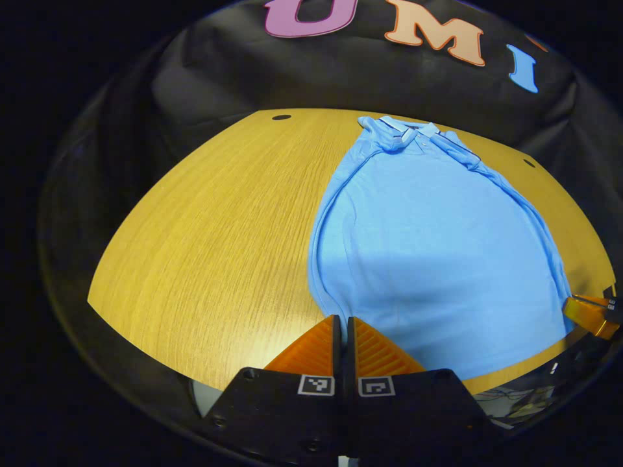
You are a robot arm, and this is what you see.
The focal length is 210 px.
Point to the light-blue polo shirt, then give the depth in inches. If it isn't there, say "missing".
(x=432, y=246), 7.0 inches
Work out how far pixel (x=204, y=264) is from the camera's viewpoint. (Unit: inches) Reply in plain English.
Estimated at 7.2 inches.
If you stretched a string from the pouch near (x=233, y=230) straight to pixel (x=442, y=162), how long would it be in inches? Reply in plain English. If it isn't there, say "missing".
missing
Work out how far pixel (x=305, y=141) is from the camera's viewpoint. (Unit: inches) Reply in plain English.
It's about 14.0 inches away.
